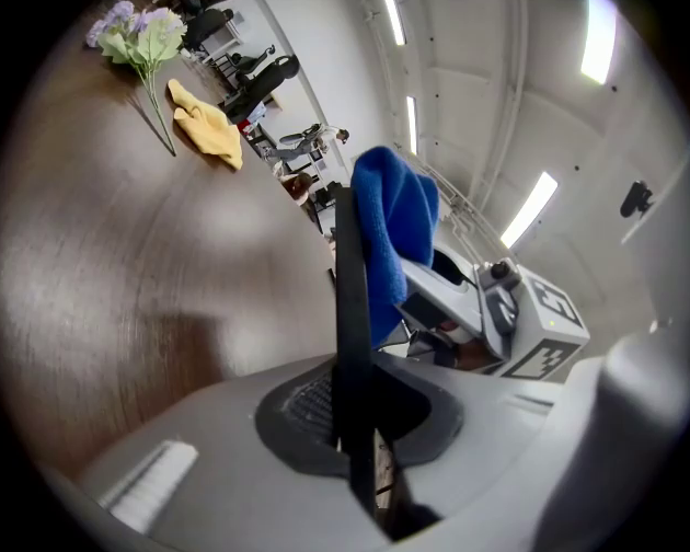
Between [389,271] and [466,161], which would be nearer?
[389,271]

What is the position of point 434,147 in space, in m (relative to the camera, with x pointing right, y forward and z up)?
(2.029, 2.890, 2.942)

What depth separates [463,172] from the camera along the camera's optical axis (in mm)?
2527

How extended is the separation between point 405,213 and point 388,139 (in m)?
5.186

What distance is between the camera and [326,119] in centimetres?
285.3

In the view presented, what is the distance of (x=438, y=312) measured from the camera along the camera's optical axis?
0.326 feet

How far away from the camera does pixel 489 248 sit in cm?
259.2

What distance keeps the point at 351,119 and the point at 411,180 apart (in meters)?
4.604

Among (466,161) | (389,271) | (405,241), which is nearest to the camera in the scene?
(389,271)

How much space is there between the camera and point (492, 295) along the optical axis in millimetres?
103

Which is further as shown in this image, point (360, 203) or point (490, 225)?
point (490, 225)

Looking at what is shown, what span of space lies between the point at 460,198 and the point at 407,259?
3680 mm

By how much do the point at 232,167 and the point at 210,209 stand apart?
17.6 cm

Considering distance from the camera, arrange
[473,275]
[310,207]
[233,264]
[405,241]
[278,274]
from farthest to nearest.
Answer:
[310,207], [278,274], [233,264], [473,275], [405,241]

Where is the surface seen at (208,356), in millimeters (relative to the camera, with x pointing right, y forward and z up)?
(-141, 133, -84)

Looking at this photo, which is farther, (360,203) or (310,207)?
(310,207)

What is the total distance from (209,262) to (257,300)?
0.096 metres

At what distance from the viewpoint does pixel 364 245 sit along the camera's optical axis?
0.089 m

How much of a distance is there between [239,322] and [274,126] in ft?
14.265

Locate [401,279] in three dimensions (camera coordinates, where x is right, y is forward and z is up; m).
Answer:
(0.029, 0.082, -0.002)

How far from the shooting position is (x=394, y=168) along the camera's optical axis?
0.082 m

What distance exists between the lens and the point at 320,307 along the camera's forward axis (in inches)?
19.27

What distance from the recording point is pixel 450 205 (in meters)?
2.783
